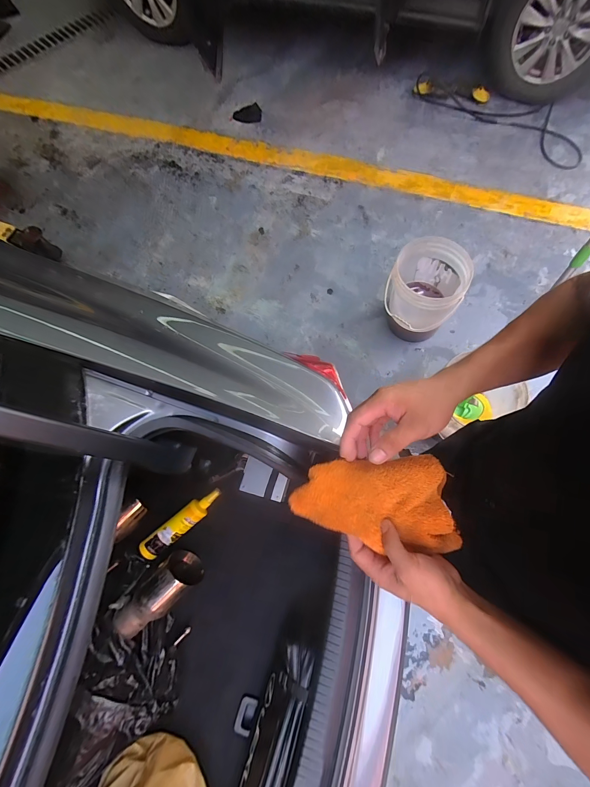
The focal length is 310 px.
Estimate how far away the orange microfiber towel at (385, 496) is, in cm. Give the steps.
Edges: (288, 506), (447, 506)
Physical span ≈ 19.4 cm
Span in pixels = 447 − 288 = 159 px
Distance = focal length × physical span ÷ span in pixels = 310 × 19.4 ÷ 159 = 37.8 cm
